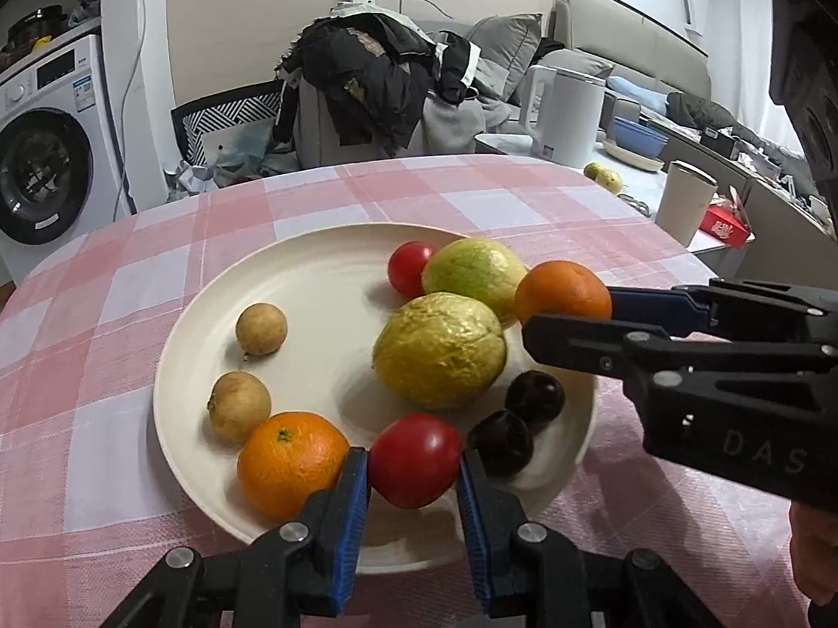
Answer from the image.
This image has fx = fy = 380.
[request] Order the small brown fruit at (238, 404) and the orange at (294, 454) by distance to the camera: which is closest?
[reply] The orange is closer to the camera.
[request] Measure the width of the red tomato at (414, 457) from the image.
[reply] My estimate is 1.1 in.
